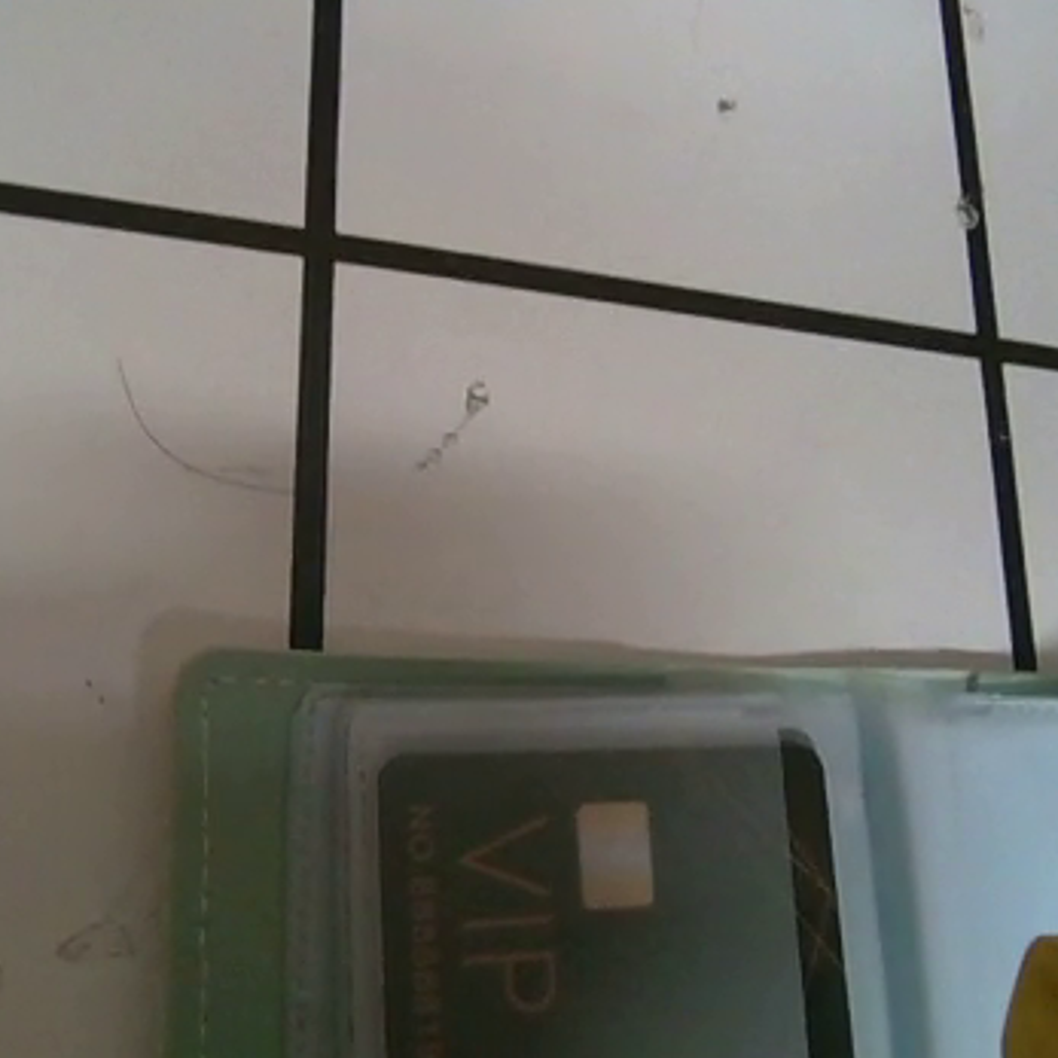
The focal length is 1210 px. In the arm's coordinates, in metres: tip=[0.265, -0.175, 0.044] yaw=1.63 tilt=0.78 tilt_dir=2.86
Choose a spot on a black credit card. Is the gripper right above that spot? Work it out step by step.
Black credit card: at (617, 1001)
Spot straight below the gripper: (306, 963)
Offset right in the picture ≈ 0.032 m
Offset up in the picture ≈ -0.004 m
Picture right, in the arm's axes = (cos(yaw), sin(yaw)) = (cos(1.63), sin(1.63)) = (-0.059, 0.998)
Picture up, in the arm's axes = (-sin(yaw), cos(yaw)) = (-0.998, -0.059)
Move = offset right × picture right + offset up × picture up = 0.032 × (-0.059, 0.998) + (-0.004) × (-0.998, -0.059) = (0.002, 0.032) m
Goal = tip + move = (0.265, -0.175) + (0.002, 0.032) = (0.267, -0.143) m
Distance to move = √(0.002² + 0.032²) = 0.032 m
Lined up (within 0.02 m)? 0.032 ≥ 0.02, so no
